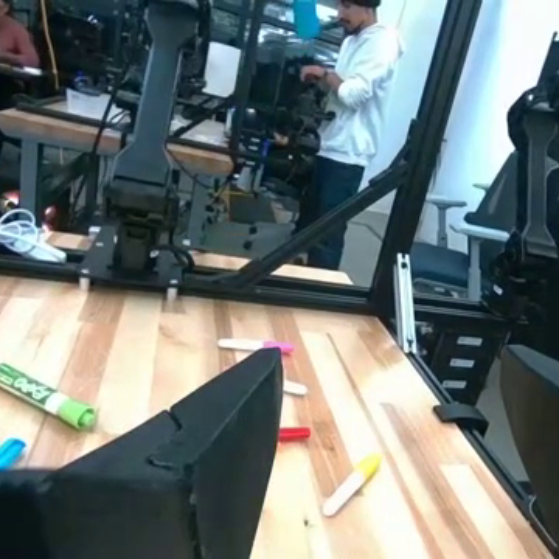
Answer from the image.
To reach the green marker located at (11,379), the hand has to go left.
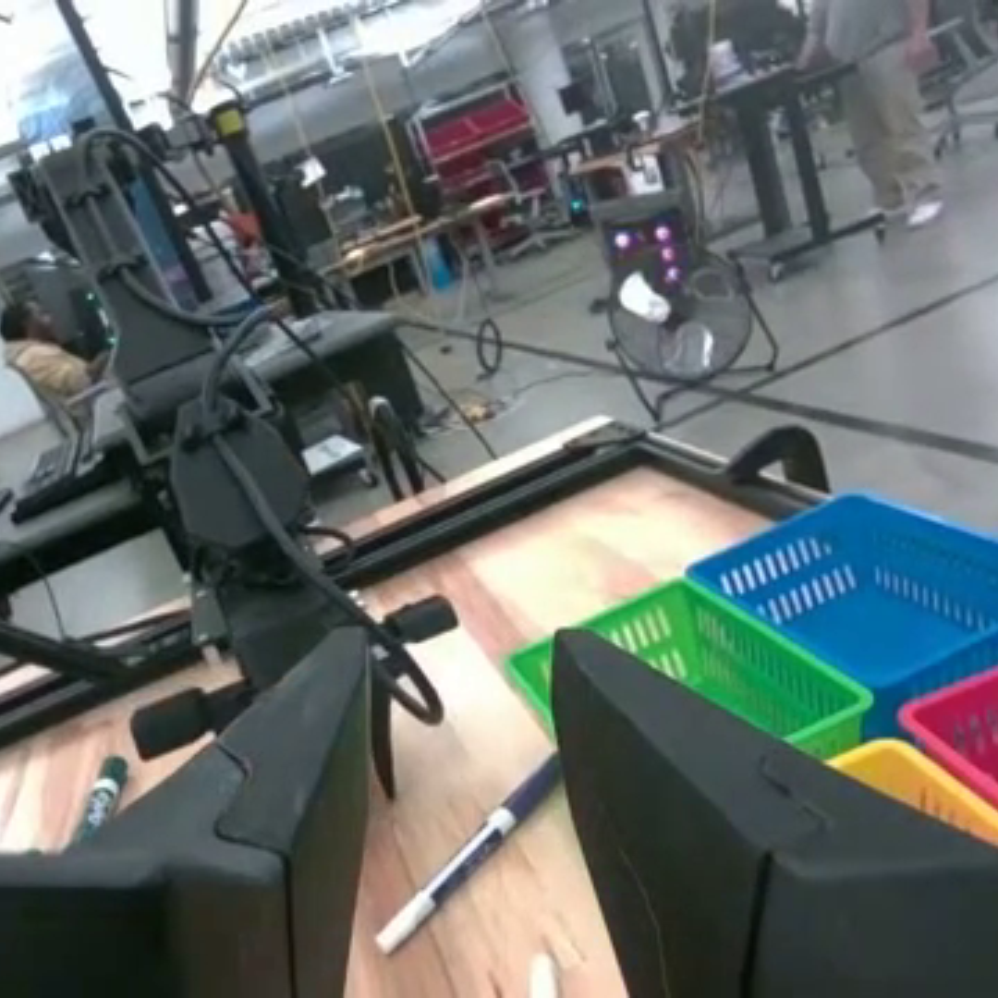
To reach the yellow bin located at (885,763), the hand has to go right.
